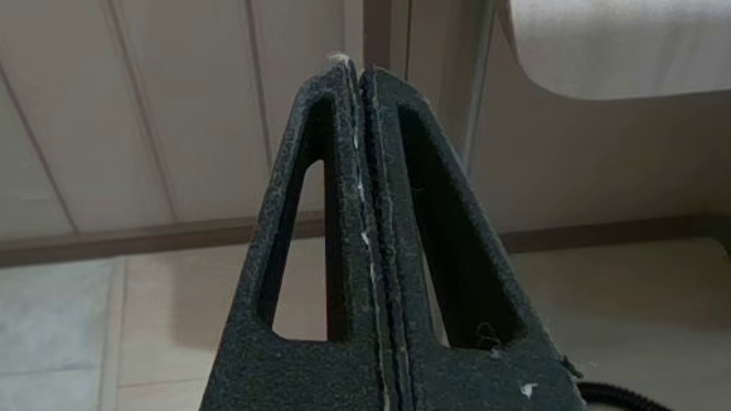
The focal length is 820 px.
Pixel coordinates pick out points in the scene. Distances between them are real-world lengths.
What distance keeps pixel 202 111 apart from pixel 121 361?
0.371 meters

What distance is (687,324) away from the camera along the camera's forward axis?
114.1 cm

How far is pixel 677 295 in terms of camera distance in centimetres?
116.1

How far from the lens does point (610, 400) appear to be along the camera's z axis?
1.076 meters

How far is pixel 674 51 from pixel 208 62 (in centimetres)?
61.9

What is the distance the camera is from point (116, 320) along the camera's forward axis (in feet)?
3.591

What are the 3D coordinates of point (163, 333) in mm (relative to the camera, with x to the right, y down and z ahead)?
(-272, 169, 1089)

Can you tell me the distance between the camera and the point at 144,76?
843mm

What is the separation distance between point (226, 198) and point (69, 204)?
0.672 ft

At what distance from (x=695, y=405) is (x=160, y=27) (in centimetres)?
80.1

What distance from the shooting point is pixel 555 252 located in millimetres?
1188

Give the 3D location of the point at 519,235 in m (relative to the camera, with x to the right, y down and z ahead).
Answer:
(0.210, 0.038, 1.172)

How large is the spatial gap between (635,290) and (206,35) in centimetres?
69.6

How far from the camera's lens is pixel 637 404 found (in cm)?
107.1

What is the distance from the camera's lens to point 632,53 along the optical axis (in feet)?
0.966

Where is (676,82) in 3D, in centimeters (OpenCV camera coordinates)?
(11.3, -4.6, 30.8)

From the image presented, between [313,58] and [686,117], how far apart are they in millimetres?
444

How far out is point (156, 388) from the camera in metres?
1.052
